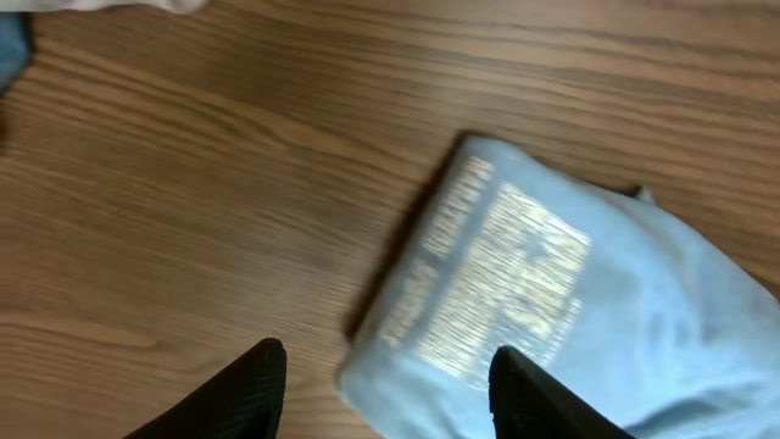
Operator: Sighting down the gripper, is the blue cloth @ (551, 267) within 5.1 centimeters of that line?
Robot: No.
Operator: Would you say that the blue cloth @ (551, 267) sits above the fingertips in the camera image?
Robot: Yes.
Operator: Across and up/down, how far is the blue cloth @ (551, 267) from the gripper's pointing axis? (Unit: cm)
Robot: 7.5 centimeters right; 2.8 centimeters down.
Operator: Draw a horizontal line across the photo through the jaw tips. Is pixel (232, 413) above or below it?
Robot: Below.
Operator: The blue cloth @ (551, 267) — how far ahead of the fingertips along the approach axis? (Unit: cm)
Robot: 8.4 centimeters.
